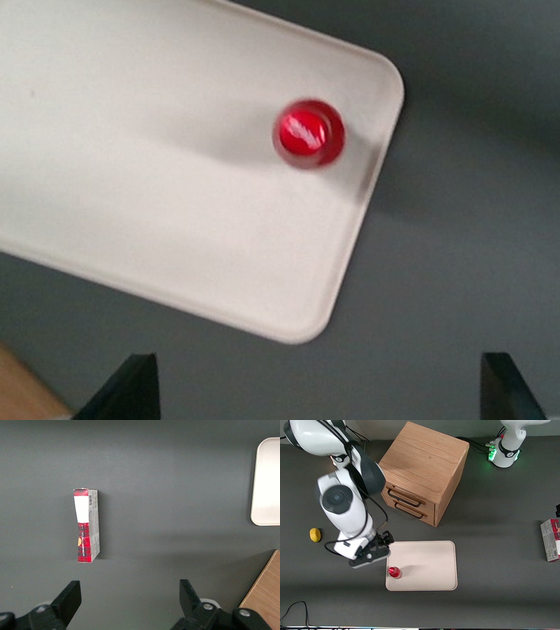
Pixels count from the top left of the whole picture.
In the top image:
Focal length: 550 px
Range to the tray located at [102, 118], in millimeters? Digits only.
501
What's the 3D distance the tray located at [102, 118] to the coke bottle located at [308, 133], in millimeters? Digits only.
227
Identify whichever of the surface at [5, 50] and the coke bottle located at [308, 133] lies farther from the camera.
surface at [5, 50]
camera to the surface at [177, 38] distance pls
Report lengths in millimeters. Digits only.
487
